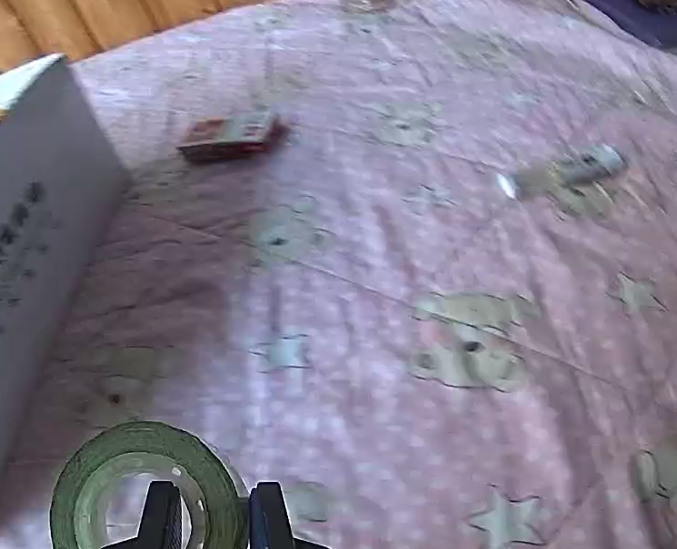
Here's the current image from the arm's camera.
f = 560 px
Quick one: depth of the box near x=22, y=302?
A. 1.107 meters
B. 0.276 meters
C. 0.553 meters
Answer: B
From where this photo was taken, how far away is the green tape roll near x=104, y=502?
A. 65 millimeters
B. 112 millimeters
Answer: B
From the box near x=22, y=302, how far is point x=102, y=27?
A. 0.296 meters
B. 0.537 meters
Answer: B
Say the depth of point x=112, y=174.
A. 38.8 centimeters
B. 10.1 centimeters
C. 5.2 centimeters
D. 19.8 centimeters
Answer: A
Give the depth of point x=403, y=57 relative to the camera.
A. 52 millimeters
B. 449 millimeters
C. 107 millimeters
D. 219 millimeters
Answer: B
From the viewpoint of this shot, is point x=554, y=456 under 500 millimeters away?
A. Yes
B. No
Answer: A
